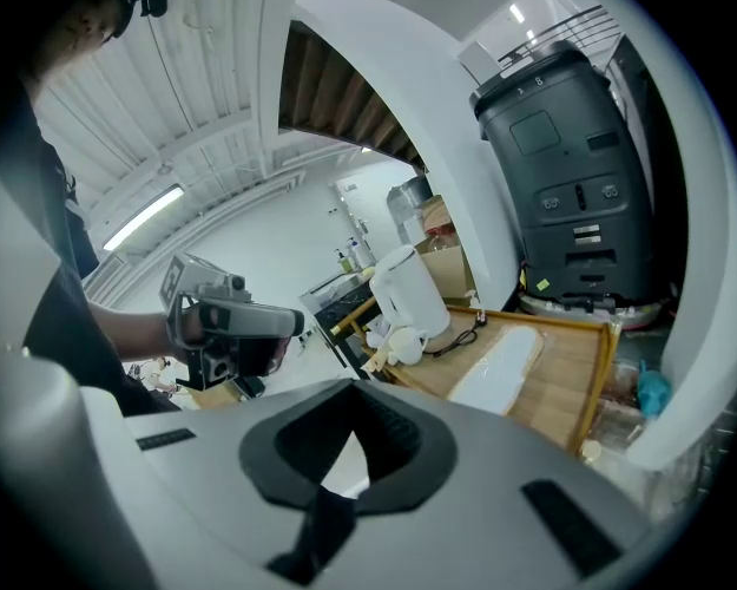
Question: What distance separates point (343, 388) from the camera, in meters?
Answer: Roughly 0.095 m from the viewpoint.

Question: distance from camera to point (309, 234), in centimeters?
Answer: It's roughly 309.7 cm from the lens.

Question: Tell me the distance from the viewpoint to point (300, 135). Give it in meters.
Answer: Around 1.774 m.

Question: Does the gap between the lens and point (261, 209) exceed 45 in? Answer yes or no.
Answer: Yes.

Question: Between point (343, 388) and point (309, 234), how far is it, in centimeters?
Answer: Approximately 339.9 cm.

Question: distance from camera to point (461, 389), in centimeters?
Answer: Somewhere near 28.5 cm.

